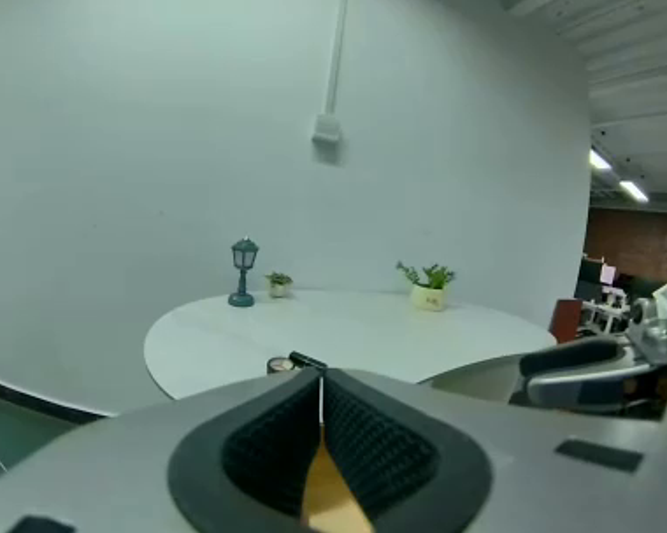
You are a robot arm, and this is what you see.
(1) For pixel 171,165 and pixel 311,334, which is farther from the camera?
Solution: Pixel 171,165
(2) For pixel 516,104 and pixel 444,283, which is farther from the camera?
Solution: Pixel 516,104
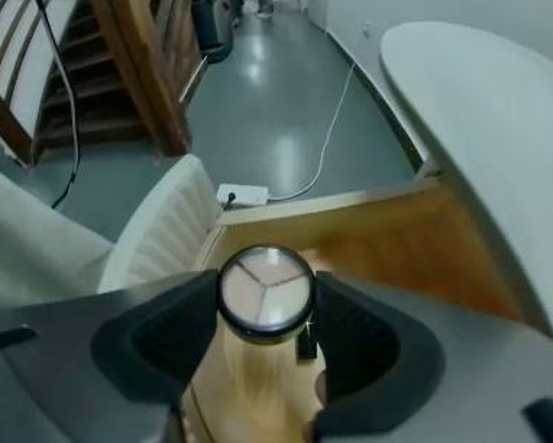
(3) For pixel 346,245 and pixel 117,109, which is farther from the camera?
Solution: Pixel 117,109
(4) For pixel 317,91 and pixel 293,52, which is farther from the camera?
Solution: Pixel 293,52
